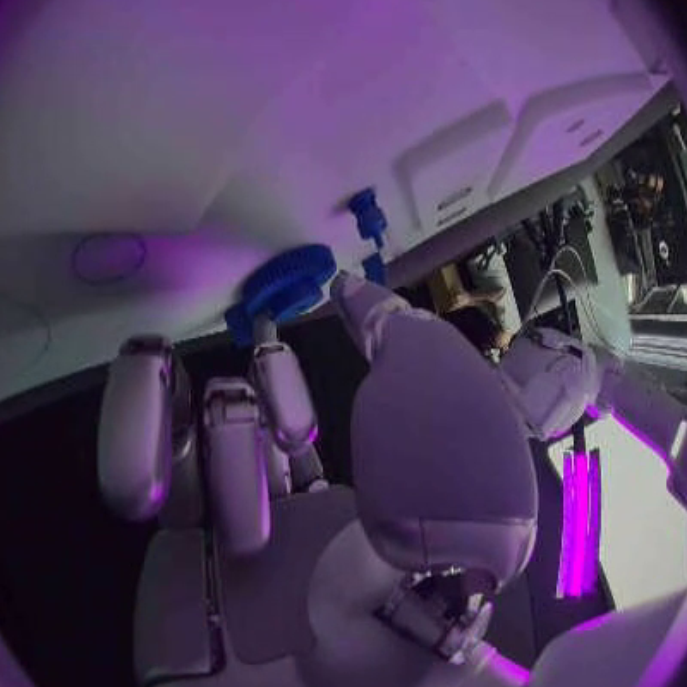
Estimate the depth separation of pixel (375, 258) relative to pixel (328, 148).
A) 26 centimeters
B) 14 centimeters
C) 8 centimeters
B) 14 centimeters
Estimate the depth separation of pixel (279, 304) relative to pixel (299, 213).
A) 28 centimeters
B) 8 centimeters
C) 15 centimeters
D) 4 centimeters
D) 4 centimeters
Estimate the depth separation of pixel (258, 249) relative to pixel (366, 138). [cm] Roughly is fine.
4 centimeters.
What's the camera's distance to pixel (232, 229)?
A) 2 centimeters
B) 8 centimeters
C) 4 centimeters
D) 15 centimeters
B) 8 centimeters
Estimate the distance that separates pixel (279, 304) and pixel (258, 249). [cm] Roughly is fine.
3 centimeters.
